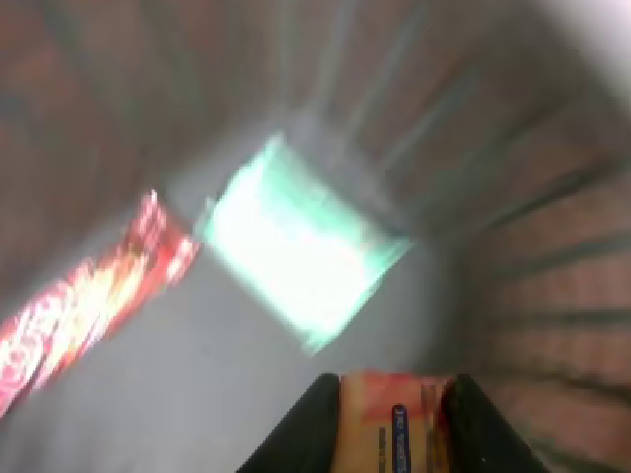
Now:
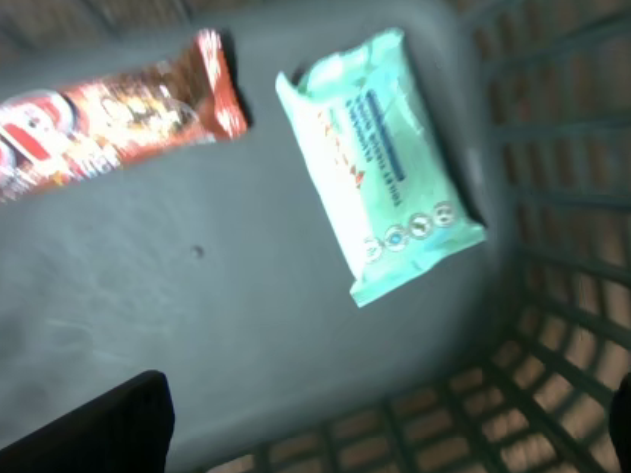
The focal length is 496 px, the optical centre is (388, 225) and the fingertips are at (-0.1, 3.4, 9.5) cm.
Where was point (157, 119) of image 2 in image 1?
[133, 270]
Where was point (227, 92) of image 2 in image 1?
[174, 233]
